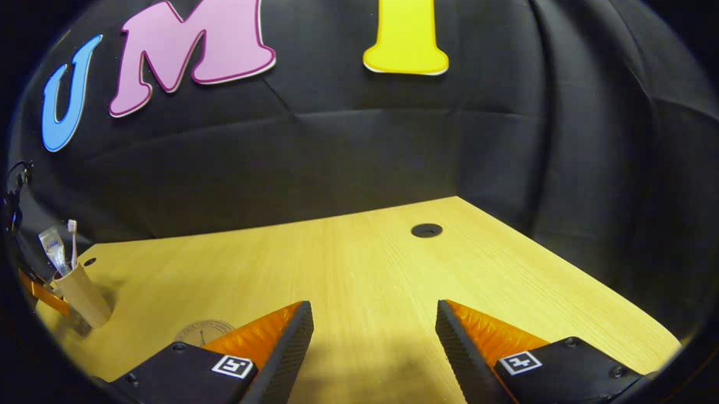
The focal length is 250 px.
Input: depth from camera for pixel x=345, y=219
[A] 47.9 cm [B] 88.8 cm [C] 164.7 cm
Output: [A] 47.9 cm
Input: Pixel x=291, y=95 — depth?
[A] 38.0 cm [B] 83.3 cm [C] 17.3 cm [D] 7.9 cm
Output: [A] 38.0 cm
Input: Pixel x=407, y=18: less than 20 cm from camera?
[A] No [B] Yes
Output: [A] No
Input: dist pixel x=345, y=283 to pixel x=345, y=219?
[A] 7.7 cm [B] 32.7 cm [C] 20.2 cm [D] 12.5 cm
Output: [C] 20.2 cm
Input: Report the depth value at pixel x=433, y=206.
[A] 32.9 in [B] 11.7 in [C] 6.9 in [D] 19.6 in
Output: [D] 19.6 in
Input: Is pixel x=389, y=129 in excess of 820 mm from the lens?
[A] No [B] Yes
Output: [A] No
